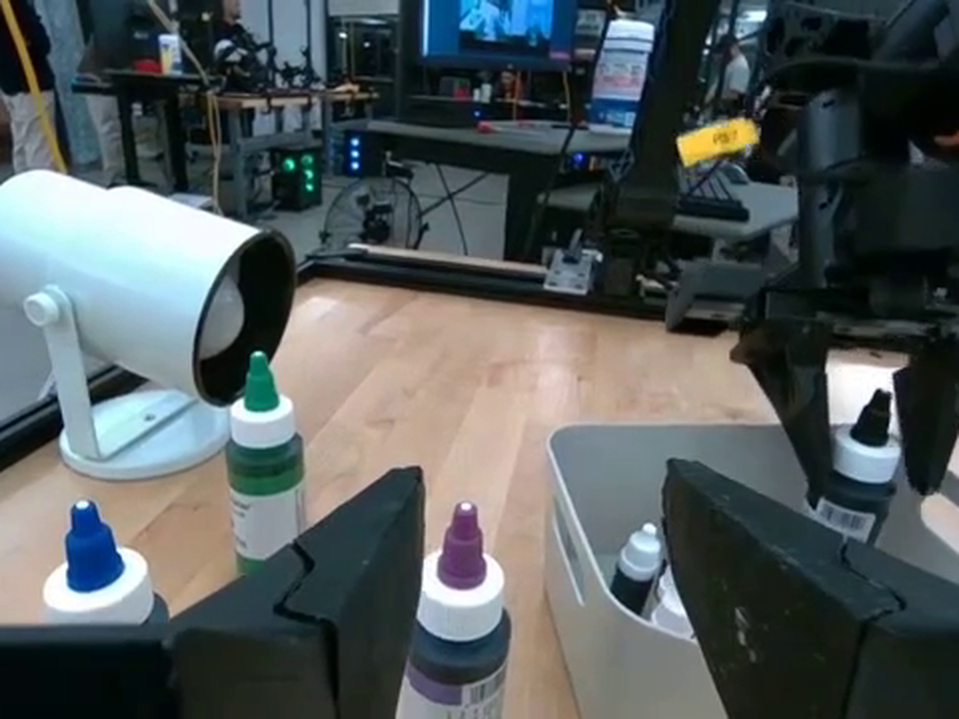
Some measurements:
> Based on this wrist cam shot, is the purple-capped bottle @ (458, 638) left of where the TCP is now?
Yes
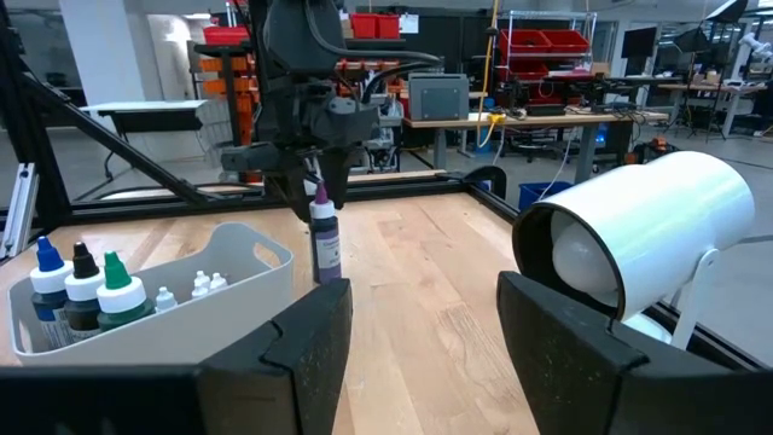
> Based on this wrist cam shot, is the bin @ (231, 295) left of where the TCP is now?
Yes
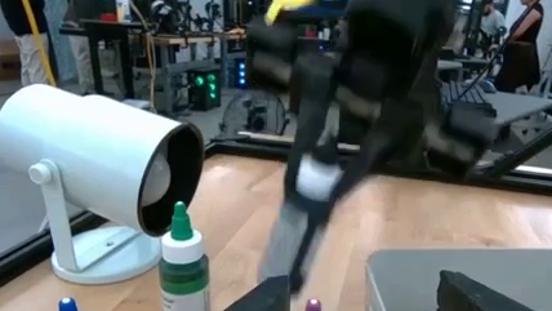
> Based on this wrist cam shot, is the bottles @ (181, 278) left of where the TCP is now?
Yes
